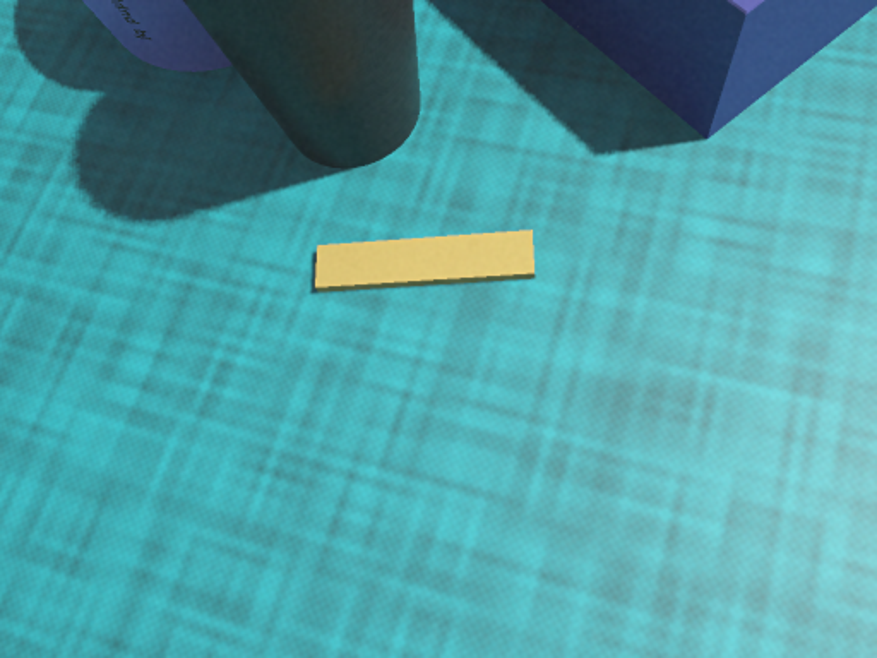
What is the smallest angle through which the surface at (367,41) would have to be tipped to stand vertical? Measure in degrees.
6°
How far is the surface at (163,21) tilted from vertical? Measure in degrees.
5°
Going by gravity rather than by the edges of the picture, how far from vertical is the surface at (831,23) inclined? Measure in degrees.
0°
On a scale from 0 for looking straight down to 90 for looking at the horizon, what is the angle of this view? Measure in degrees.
23°
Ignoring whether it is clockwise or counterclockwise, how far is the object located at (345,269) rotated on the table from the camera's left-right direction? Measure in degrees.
0°
